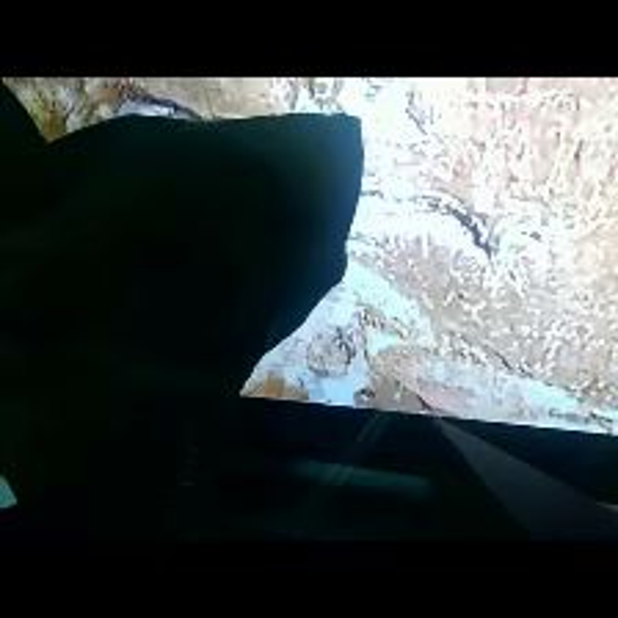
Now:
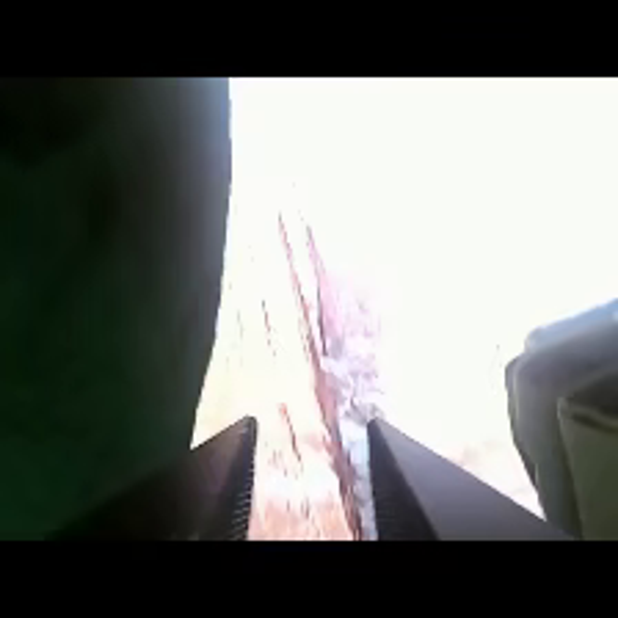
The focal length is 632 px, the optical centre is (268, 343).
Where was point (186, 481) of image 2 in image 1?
on the gripper
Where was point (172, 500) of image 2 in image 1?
on the gripper
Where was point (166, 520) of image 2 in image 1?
on the gripper
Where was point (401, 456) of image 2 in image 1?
on the gripper
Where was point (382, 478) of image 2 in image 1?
on the gripper
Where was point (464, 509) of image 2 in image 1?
on the gripper
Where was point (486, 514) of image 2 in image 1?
on the gripper
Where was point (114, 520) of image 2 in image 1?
on the gripper
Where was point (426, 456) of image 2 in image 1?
on the gripper
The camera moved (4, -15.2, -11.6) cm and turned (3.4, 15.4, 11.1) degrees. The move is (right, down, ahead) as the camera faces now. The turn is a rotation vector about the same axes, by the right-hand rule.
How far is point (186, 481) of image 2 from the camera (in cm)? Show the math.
Match in image 1: it moves with the camera, so can't triangulate
Depth ≈ 12.1 cm
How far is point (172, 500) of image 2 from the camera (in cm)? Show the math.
Match in image 1: it moves with the camera, so can't triangulate
Depth ≈ 11.2 cm
